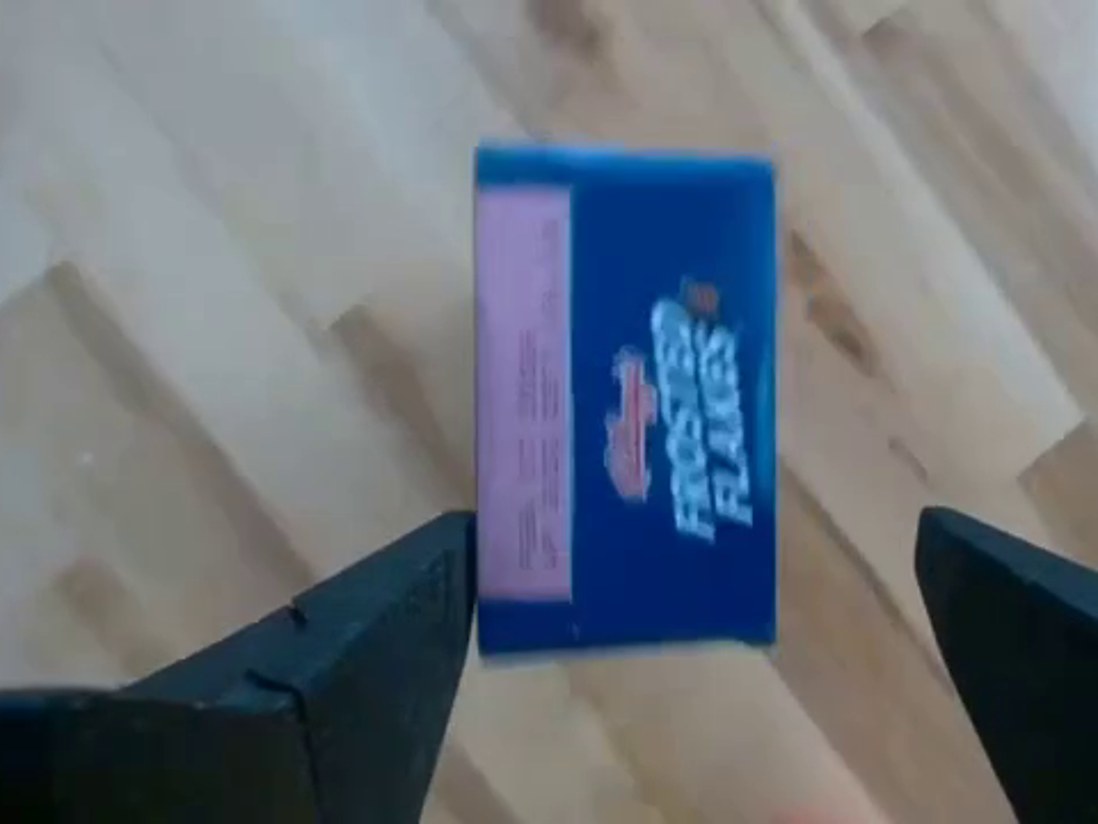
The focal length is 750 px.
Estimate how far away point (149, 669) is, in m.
0.21
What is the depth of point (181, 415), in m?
0.21
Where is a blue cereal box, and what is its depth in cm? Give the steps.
Position in the image: (627, 236)
Edges: (626, 152), (626, 644)
Apparent size = 644 - 152 = 492 px
Physical size ~ 6.8 cm
Distance from the camera = focal length * physical size / apparent size = 750 * 6.8 / 492 = 10.4 cm
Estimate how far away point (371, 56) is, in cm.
21.5
